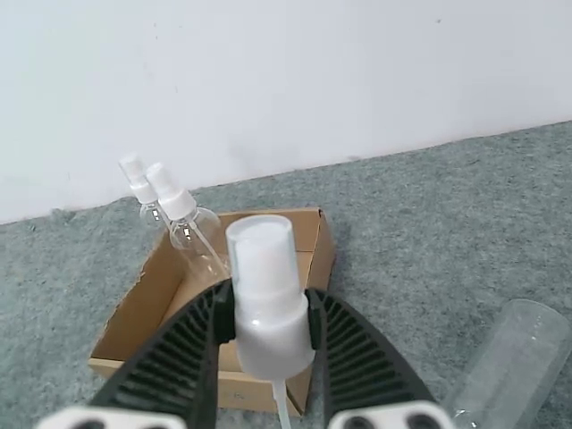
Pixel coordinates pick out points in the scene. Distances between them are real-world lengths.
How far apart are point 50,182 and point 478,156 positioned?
2.199ft

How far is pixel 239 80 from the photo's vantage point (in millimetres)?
538

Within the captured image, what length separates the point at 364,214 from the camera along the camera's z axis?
0.496m

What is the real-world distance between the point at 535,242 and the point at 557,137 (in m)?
0.191

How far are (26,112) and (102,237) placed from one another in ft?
0.693

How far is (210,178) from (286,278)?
55.8 centimetres

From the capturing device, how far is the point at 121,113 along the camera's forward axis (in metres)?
0.584

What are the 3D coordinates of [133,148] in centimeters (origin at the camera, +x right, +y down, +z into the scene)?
(-24.8, -10.3, 62.6)

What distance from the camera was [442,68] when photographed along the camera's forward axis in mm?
509

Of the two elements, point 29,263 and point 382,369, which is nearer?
point 382,369

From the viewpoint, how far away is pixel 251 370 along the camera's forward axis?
127 millimetres

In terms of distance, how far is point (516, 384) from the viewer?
29.2 centimetres

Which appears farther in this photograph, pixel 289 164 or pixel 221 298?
pixel 289 164

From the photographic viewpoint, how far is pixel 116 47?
1.683 feet

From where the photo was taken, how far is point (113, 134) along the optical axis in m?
0.610

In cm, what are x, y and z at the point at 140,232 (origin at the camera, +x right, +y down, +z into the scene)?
(-23.5, 2.7, 62.0)

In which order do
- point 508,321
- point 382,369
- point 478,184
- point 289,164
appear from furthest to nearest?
1. point 289,164
2. point 478,184
3. point 508,321
4. point 382,369

